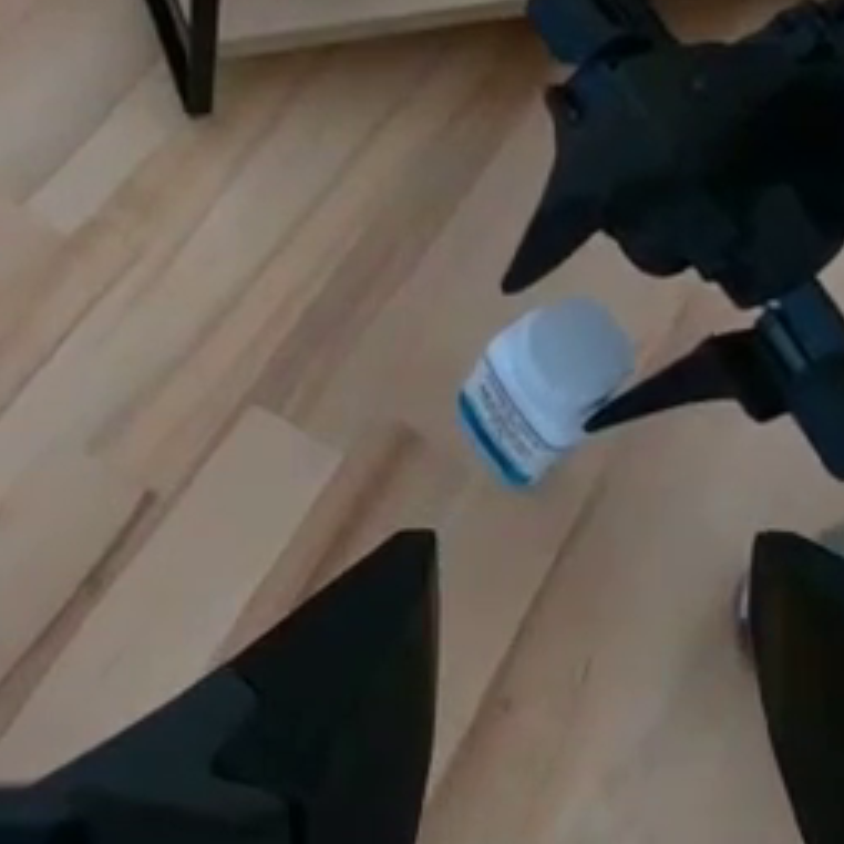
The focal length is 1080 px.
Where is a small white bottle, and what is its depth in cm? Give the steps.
Pixel: (556, 363)
Opposite edges: (496, 337), (583, 424)
Apparent size = sqrt((583 - 496)**2 + (424 - 337)**2) = 123 px
Actual size ~ 4.4 cm
Distance from the camera = focal length * actual size / apparent size = 1080 * 4.4 / 123 = 38.6 cm
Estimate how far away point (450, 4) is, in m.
0.462
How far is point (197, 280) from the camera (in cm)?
43.2
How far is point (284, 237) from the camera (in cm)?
45.0
